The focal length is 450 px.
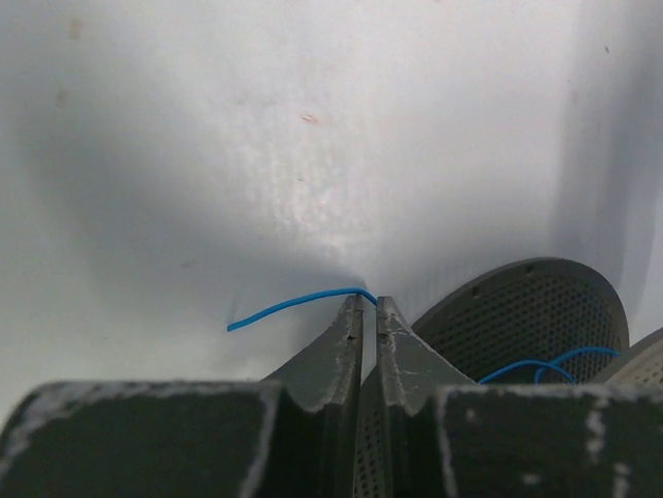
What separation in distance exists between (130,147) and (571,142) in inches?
6.36

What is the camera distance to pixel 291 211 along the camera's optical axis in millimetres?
134

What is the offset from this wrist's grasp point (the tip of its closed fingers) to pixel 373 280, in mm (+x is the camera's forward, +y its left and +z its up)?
(5, -2, 8)

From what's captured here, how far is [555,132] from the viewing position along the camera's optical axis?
0.170 metres

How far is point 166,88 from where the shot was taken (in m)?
0.111

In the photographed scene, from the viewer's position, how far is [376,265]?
152 mm

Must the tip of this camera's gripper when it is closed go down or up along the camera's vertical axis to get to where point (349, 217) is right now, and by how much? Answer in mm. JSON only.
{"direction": "up", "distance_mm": 29}

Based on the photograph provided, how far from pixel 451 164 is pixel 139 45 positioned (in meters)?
0.099

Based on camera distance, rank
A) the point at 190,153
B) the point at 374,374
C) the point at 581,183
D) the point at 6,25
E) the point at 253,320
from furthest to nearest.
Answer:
1. the point at 581,183
2. the point at 374,374
3. the point at 253,320
4. the point at 190,153
5. the point at 6,25

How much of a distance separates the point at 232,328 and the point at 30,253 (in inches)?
2.10

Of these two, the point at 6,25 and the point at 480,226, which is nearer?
the point at 6,25

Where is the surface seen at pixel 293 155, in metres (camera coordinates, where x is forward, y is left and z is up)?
(0.129, 0.010, 0.027)

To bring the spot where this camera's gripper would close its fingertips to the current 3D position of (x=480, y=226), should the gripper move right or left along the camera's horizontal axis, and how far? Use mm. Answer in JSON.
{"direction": "right", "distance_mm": 44}

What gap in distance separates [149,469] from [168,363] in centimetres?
10.6

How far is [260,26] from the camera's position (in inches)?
4.54

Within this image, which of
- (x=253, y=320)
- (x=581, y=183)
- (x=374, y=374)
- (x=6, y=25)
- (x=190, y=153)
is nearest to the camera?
(x=6, y=25)

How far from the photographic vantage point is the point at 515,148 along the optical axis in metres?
0.163

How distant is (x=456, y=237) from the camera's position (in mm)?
164

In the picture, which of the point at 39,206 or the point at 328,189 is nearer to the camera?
the point at 39,206

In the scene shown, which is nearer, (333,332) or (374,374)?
(333,332)

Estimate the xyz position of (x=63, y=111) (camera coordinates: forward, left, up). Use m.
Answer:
(0.104, 0.059, 0.030)

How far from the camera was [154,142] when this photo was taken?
113mm

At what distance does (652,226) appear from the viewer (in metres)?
0.219

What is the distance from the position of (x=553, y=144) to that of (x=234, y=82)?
126 mm

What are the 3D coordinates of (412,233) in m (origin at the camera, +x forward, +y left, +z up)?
(0.155, -0.029, 0.005)

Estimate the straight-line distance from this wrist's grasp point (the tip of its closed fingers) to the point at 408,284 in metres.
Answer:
0.020

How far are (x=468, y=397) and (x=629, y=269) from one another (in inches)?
9.41
